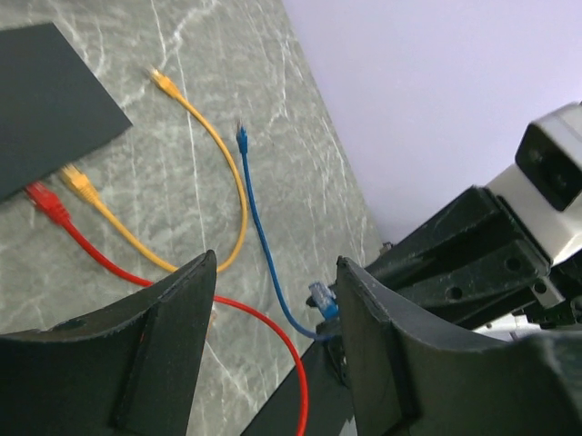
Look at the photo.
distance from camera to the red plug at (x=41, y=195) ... 25 centimeters
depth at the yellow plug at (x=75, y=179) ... 27 centimeters
